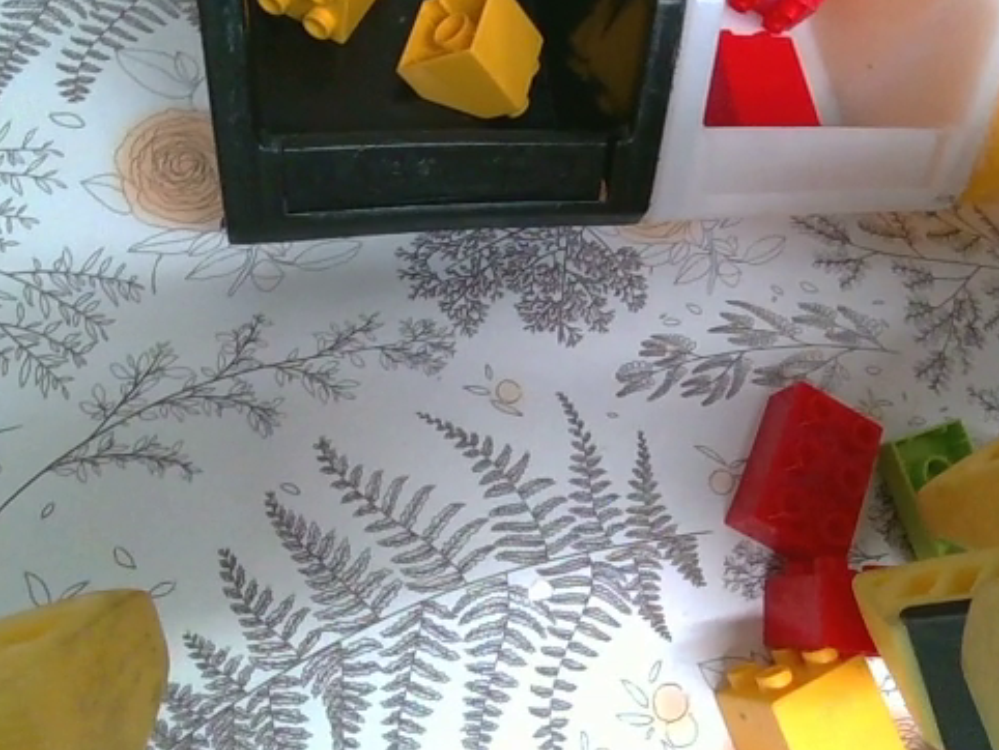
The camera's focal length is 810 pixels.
Which border of the image, left or right, is farther from the black bin at column 330, row 150?
right

Which way should the wrist camera pan, right or left, to push the white container at column 906, row 50 out of the image soonest?
left

To centre the black bin at column 330, row 150 in the next shot, should the wrist yaw left or right?
left

If I poke the white container at column 906, row 50 on its right side, will it slide toward the centre of the photo?
yes

